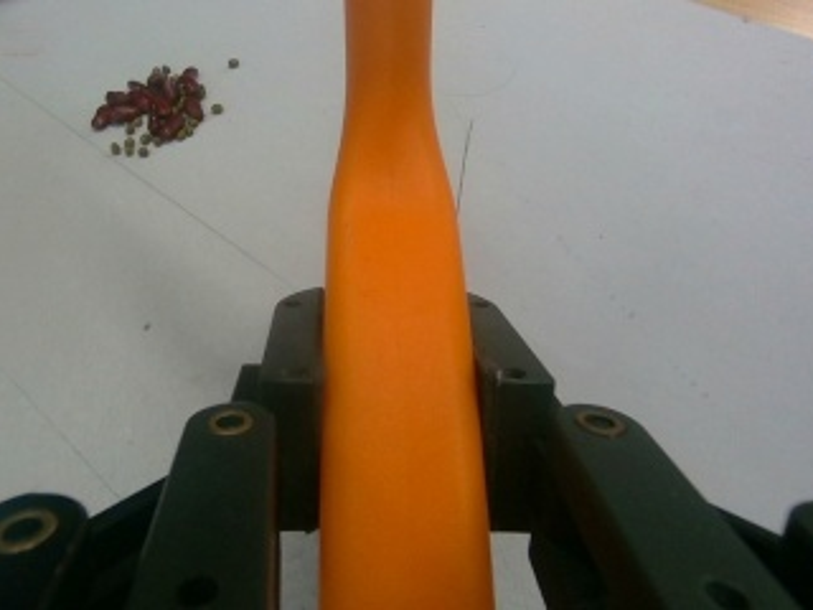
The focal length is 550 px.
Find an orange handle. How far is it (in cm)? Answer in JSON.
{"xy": [405, 527], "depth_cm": 7.0}
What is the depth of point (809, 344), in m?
0.19
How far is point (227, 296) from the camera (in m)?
0.21
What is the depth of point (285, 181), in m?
0.24
